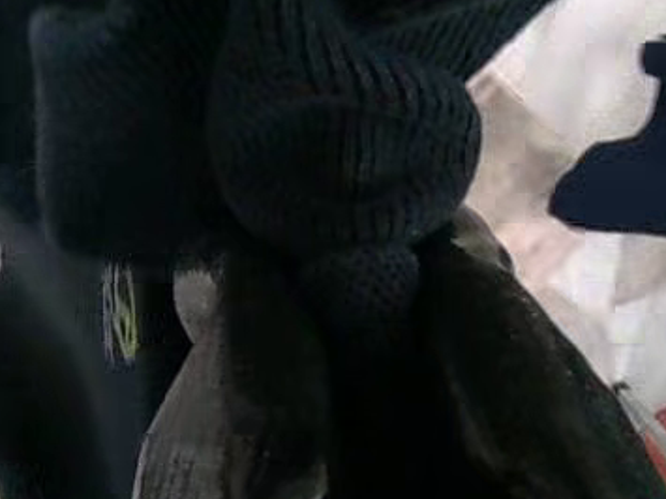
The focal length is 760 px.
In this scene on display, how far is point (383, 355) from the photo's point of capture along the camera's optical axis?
6.6 cm

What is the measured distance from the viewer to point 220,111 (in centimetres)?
6.8

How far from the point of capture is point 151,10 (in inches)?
2.69

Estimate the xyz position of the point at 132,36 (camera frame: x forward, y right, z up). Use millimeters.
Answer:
(70, -19, 20)

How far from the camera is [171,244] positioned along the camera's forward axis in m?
0.086

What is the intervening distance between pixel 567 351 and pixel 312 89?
3.1 centimetres

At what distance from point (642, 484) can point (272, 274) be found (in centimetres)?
3.6

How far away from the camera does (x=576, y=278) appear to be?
114.8cm

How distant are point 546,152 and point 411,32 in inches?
40.77

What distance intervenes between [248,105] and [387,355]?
0.082ft

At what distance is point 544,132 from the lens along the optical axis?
1.044 m

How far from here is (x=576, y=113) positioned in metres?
1.071

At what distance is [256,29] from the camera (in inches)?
2.43

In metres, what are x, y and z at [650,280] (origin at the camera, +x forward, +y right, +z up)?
(1.246, 0.514, -0.052)

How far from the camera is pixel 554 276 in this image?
111.9 centimetres

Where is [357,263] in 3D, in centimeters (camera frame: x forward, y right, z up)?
(6.6, 0.2, -0.1)
